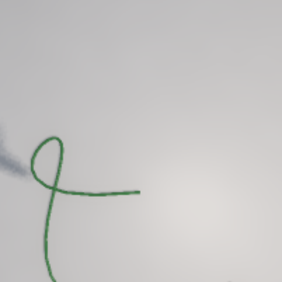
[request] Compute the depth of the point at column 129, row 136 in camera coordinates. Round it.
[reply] As far as I can tell, the point at column 129, row 136 is 31 centimeters from the camera.
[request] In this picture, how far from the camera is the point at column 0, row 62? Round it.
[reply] Along the camera's viewing axis, the point at column 0, row 62 is 29 centimeters out.
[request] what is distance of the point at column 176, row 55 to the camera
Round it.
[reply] The estimated depth of the point at column 176, row 55 from the camera is 32 centimeters.
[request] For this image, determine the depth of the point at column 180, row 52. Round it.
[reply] The point at column 180, row 52 is at a depth of 32 centimeters.
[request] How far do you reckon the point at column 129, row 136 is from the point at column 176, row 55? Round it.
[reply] The direct distance between the point at column 129, row 136 and the point at column 176, row 55 works out to 9 centimeters.
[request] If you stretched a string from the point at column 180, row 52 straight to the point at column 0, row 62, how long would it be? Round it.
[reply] Going straight from the point at column 180, row 52 to the point at column 0, row 62 covers 18 centimeters.
